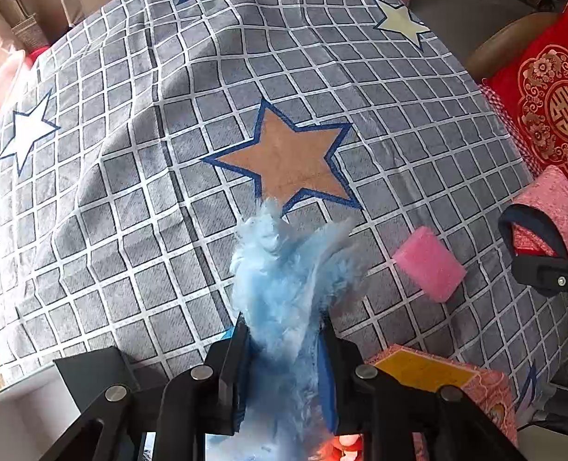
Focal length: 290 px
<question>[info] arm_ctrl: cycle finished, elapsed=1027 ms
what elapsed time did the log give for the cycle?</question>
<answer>the log says it took 1027 ms.</answer>
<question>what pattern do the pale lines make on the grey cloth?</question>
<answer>a grid of squares</answer>
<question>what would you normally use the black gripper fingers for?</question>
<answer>they're for grabbing and holding things.</answer>
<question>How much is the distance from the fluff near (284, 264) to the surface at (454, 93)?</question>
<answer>0.41 metres.</answer>
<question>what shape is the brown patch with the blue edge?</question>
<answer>it's a five-pointed star.</answer>
